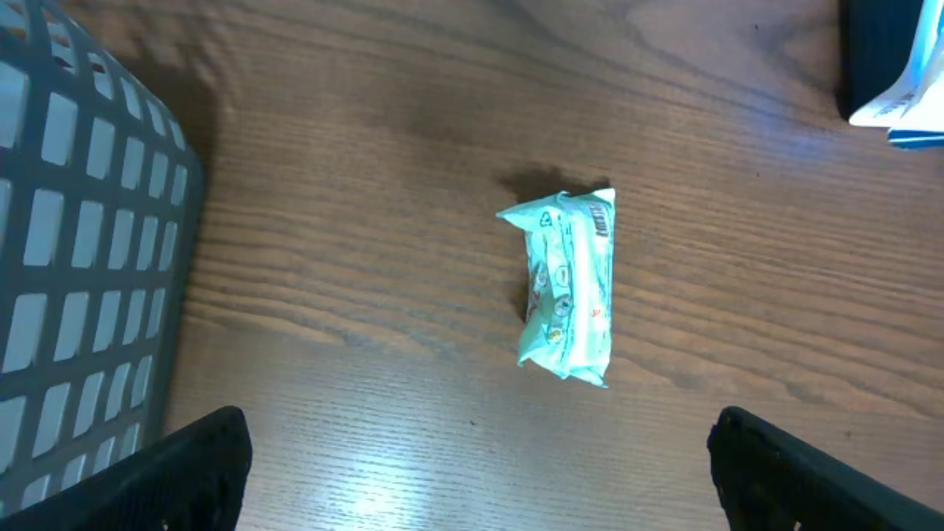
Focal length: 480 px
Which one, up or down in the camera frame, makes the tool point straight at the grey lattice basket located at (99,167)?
Up
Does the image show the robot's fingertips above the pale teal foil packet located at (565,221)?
No
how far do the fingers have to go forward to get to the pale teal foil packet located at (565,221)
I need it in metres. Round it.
0.20 m
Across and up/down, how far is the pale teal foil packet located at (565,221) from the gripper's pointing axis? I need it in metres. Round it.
Right: 0.05 m and down: 0.03 m
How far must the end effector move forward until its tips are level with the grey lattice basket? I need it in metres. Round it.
0.11 m
